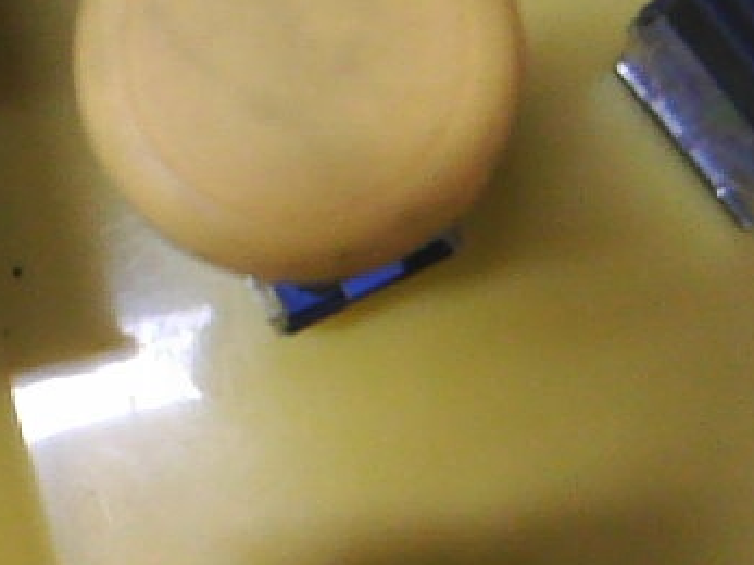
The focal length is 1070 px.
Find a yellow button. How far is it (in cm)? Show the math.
Location: (296, 59)
Edges: (77, 85), (518, 85)
Size in the image = 518 - 77 = 441 px
True size ~ 3.9 cm
Distance from the camera = focal length * true size / size in the image = 1070 * 3.9 / 441 = 9.5 cm
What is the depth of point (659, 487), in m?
0.166
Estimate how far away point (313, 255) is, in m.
0.095
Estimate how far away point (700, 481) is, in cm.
16.6
